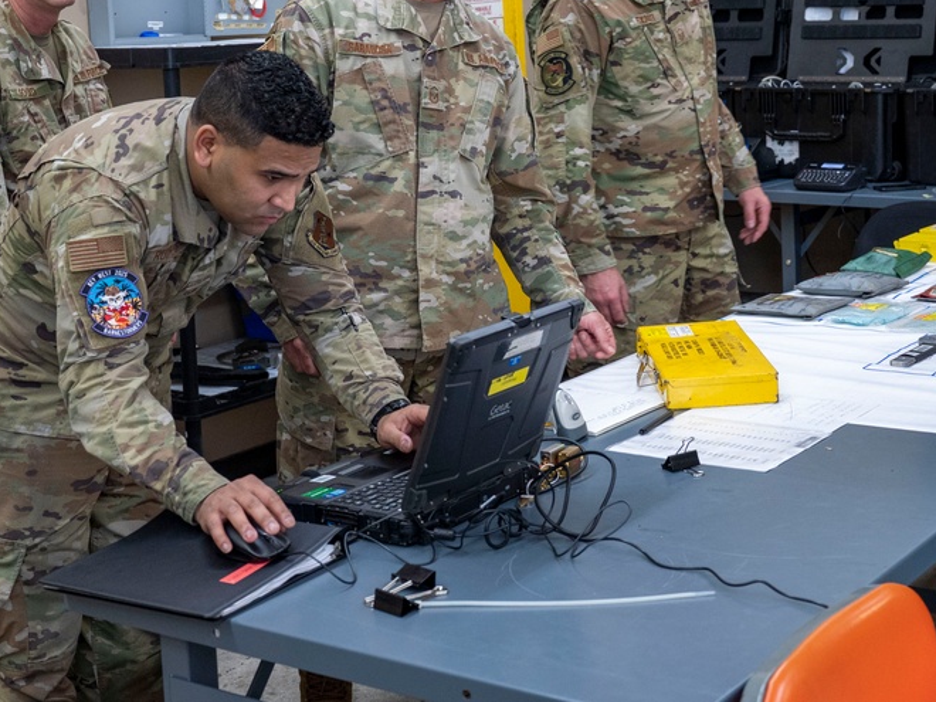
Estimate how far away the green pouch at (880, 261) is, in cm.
364.3
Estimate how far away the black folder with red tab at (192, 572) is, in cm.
182.4
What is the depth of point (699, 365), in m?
2.592
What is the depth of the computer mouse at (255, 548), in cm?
184.1
